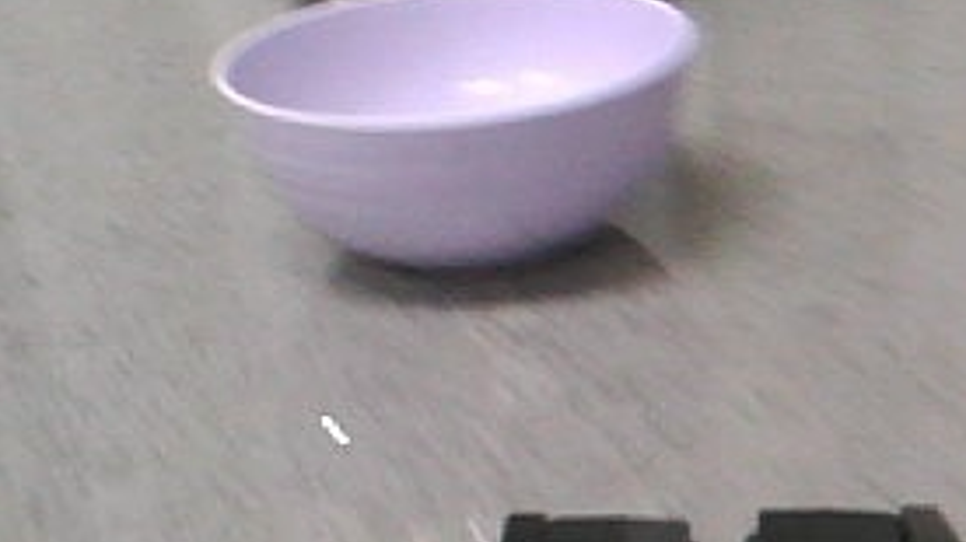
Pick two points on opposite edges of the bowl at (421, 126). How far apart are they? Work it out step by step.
Physical span ≈ 11.2 cm
Endpoints: (250, 138), (672, 110)
Span in pixels = √((672 - 250)² + (138 - 110)²) = 423 px
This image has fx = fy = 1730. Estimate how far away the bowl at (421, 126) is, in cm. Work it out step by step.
Depth = focal length × physical span / span in pixels = 1730 × 11.2 / 423 = 45.8 cm
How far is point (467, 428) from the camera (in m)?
0.40
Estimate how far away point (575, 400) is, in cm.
41.0
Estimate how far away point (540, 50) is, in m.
0.55
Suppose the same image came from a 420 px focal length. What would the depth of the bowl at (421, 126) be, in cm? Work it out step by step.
Depth = focal length × physical span / span in pixels = 420 × 11.2 / 423 = 11.1 cm
